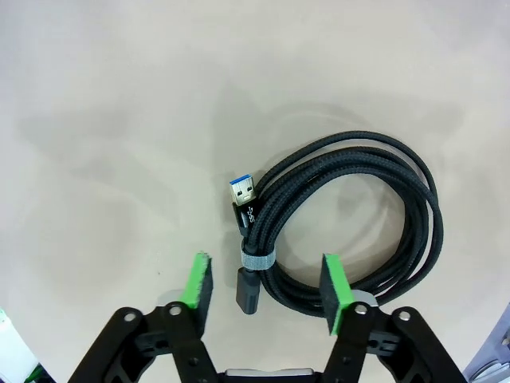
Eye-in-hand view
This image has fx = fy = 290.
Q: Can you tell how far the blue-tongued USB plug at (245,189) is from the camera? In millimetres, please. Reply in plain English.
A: Looking through the camera, the blue-tongued USB plug at (245,189) is about 147 mm away.
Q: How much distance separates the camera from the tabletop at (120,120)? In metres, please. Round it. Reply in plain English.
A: The range from the camera to the tabletop at (120,120) is 0.15 m.
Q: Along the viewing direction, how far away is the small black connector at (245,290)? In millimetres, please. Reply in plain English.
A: From the viewpoint of this photo, the small black connector at (245,290) is 169 mm away.
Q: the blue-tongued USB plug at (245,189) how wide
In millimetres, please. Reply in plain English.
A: The physical width of the blue-tongued USB plug at (245,189) comes out to 13 mm.
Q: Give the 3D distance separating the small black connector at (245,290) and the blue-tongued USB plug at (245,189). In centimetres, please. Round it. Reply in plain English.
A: In the real scene, the small black connector at (245,290) and the blue-tongued USB plug at (245,189) are separated by 6 cm, point to point.
